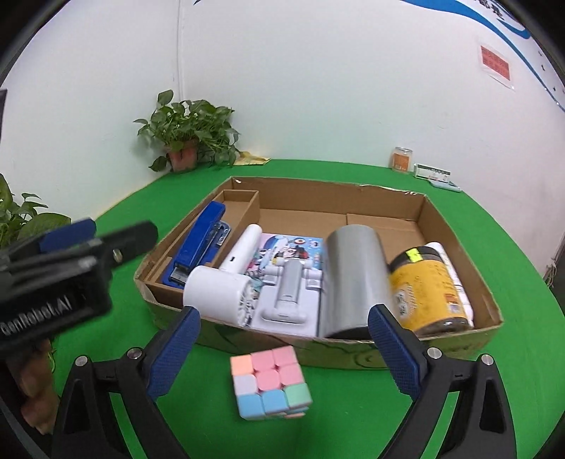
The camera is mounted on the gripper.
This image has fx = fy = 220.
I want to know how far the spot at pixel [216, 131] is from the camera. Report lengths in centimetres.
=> About 84.1 cm from the camera.
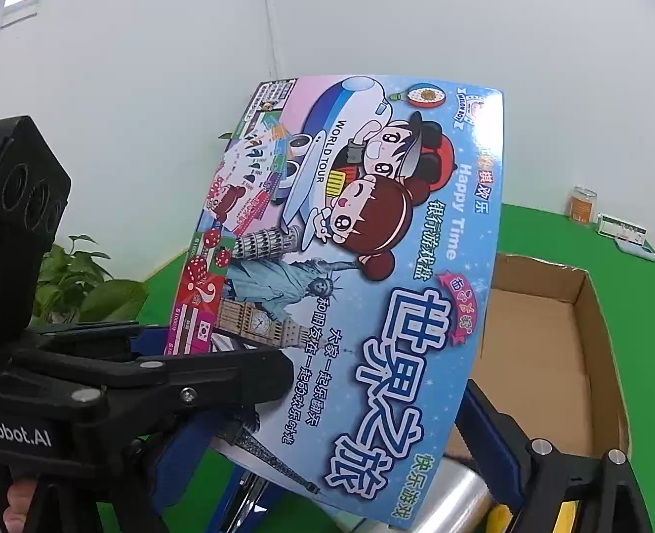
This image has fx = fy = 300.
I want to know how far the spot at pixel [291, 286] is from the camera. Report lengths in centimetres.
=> About 11.1 cm from the camera.
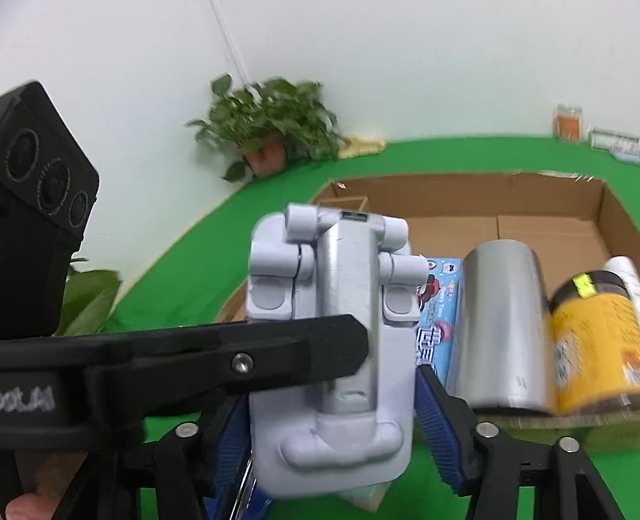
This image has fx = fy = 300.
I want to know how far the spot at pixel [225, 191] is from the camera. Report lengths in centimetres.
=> About 100.8 cm from the camera.
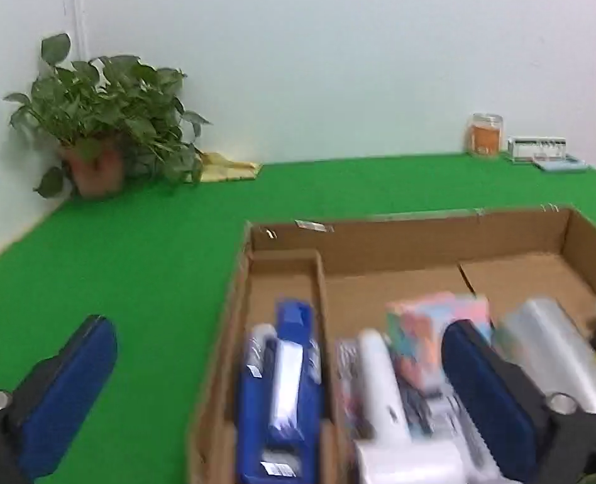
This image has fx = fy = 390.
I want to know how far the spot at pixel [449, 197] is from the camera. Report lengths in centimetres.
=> About 66.4 cm from the camera.
